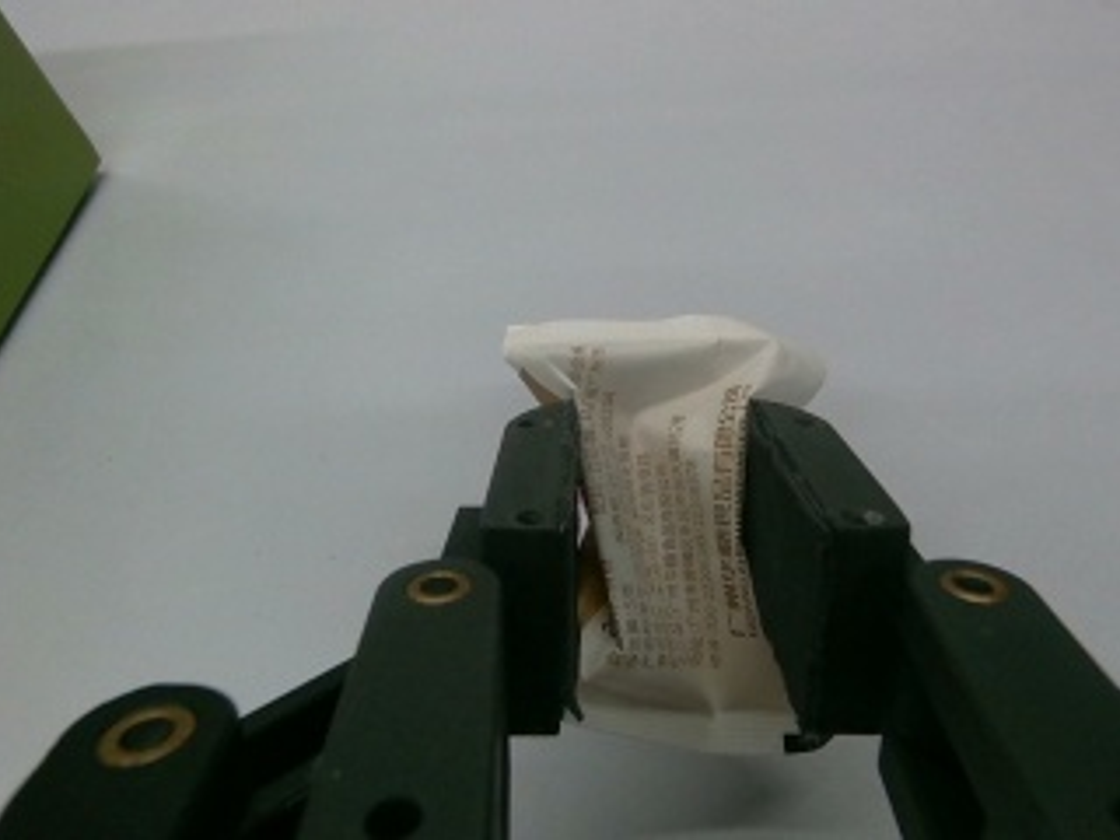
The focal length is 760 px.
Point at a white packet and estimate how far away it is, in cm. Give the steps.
Position in the image: (659, 379)
Edges: (663, 323), (663, 740)
Span in the image = 740 − 323 = 417 px
Physical span ≈ 5.4 cm
Distance = focal length × physical span ÷ span in the image = 760 × 5.4 ÷ 417 = 9.8 cm
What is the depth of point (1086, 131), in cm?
20.9
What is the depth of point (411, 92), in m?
0.249
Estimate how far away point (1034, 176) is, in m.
0.199
